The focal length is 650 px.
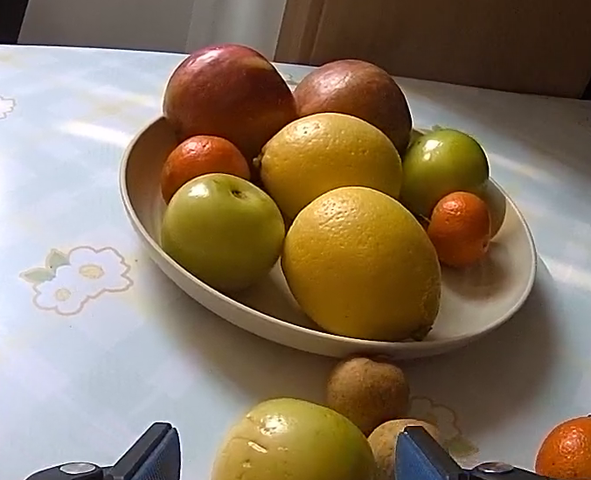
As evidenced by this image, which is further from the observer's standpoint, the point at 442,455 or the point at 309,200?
the point at 309,200

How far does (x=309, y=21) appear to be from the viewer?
0.525 m

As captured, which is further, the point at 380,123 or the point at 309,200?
the point at 380,123

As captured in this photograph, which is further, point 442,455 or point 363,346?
point 363,346

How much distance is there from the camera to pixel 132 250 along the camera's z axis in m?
0.280

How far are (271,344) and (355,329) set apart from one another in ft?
0.120

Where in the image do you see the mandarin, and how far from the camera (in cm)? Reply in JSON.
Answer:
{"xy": [584, 448], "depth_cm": 20.8}

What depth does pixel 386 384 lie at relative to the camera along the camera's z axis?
219 millimetres

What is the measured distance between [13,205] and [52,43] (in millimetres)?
865

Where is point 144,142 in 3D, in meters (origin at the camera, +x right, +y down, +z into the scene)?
(-0.071, -0.047, 0.303)

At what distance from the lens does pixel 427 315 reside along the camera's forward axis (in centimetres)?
24.4

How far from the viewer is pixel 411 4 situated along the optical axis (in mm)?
527

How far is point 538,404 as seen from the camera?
0.258 m

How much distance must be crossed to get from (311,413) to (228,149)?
0.476ft

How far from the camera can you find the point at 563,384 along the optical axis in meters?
0.271

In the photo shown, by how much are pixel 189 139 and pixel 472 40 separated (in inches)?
14.11

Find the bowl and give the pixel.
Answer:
(504, 294)

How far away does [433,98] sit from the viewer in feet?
1.649

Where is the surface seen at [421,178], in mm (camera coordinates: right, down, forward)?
(63, -31, 322)
